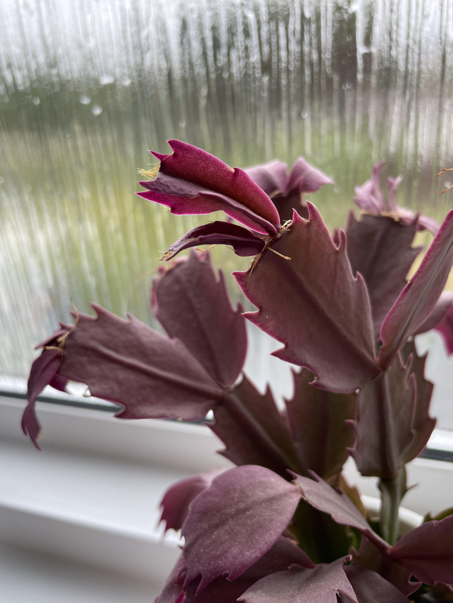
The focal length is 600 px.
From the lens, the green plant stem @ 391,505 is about 177 millimeters away.
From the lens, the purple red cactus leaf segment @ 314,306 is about 144 millimeters away.
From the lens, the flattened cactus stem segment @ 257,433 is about 187 millimeters away.
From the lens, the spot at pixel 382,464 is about 166 millimeters away.
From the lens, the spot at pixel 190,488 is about 207 millimeters away.
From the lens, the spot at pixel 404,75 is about 230 millimeters away.
